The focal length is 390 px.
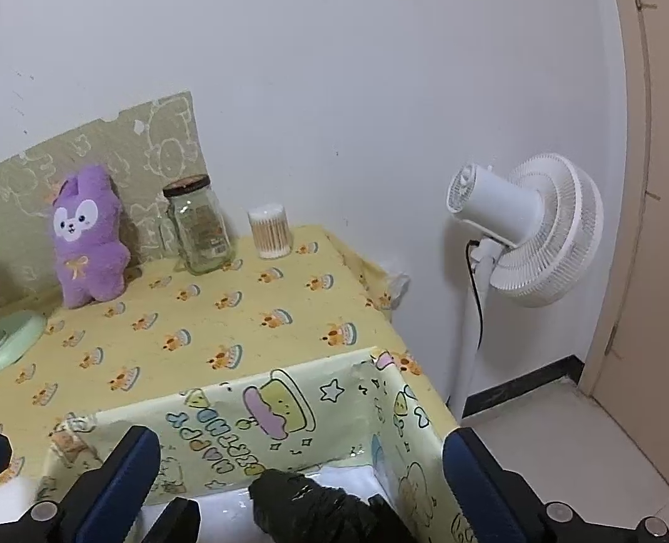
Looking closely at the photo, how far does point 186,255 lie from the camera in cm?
55.0

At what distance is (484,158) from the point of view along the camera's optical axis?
750mm

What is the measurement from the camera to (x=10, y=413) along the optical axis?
0.309 m

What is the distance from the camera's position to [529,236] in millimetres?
604

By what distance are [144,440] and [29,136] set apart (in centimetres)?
67.9

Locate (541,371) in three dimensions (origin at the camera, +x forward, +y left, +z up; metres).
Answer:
(1.143, -0.709, -0.311)

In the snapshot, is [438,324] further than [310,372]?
Yes

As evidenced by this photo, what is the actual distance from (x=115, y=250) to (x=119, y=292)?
6.6 cm

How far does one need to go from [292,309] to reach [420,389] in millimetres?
275

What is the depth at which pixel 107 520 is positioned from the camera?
0.209 ft

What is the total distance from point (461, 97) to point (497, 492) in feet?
2.492

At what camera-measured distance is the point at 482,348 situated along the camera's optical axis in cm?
100.0

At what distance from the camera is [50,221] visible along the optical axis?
554mm

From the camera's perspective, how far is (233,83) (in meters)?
0.571

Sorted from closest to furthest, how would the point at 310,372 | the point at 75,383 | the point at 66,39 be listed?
the point at 310,372
the point at 75,383
the point at 66,39

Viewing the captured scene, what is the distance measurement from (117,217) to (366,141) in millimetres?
445

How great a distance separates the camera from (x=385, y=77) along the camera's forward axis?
0.634 metres

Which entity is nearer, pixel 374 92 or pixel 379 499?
pixel 379 499

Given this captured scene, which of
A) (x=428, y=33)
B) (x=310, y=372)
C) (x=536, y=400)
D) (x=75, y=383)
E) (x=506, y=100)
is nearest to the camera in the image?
(x=310, y=372)

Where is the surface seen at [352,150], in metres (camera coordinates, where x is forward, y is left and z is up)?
(0.675, -0.036, 0.220)

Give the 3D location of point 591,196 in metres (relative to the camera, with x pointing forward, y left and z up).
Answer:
(0.525, -0.423, 0.138)

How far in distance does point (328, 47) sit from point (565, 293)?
567 mm

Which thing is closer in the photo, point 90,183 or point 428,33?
point 90,183
